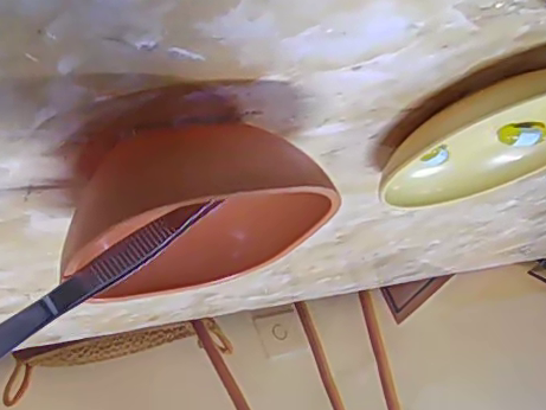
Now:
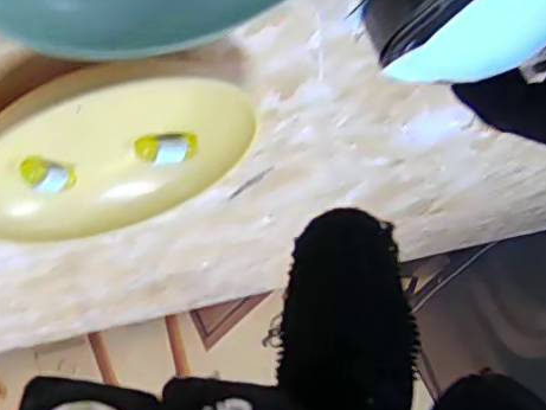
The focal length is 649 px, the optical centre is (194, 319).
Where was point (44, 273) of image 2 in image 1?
[334, 239]
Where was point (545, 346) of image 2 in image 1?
out of view
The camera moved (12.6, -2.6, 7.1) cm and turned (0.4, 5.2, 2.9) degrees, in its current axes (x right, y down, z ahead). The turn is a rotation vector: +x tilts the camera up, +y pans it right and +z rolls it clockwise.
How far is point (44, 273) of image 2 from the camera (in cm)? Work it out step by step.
Same point in image 1: (334, 239)
Lens distortion: small
Corrected for the turn = (334, 239) rotated by (-0.4, -5.2, -2.9) degrees = (269, 239)
Parallax in x = 269 - 44 = 225 px
Pixels from centre = 269 - 194 = 75 px
Depth = (focal length · move right - pixels from centre · move ahead) / parallax = (649 · 12.6 - 75 · 7.1) / 225 = (8177.4 - 532.5) / 225 = 7644.9 / 225 = 34.0 cm
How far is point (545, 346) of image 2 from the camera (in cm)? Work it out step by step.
Same point in image 1: out of view, so can't triangulate
Depth ≈ 76.6 cm
